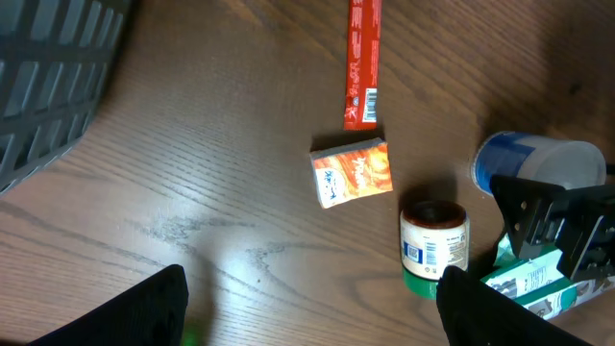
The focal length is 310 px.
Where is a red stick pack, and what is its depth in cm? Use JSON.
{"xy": [359, 80], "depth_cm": 29.4}
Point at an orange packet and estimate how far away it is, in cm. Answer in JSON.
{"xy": [351, 167], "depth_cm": 29.3}
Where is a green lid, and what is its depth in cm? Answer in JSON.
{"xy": [421, 286], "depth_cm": 32.1}
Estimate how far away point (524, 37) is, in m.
0.320
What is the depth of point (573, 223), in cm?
22.2
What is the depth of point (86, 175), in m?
0.286
